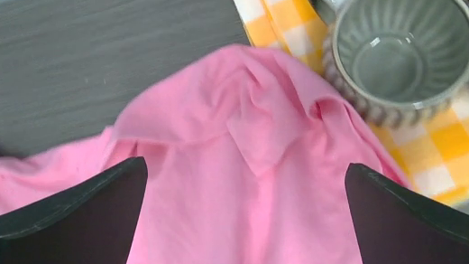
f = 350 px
* **the pink cloth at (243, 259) distance from viewpoint (millimeters):** 307
